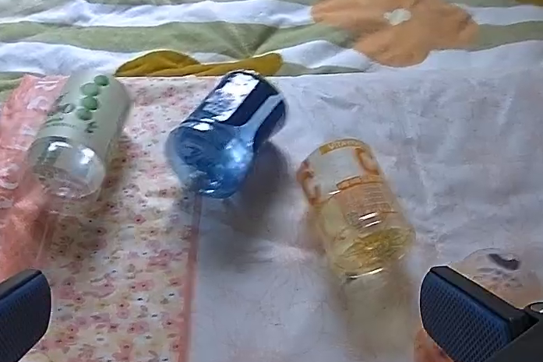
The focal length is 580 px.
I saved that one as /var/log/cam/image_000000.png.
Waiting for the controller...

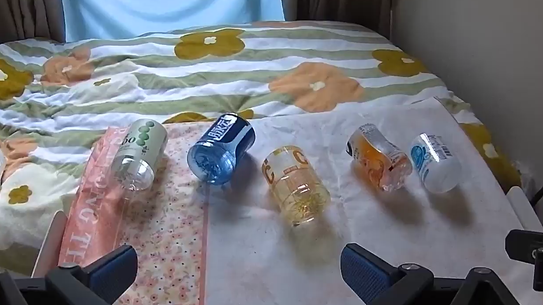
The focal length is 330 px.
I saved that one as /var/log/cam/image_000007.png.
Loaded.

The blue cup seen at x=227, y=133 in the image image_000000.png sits 0.40 m from the camera.
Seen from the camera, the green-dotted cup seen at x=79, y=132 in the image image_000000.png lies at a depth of 0.41 m.
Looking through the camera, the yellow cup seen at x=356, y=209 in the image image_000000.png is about 0.36 m away.
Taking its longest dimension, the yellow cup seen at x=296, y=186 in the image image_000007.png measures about 0.10 m.
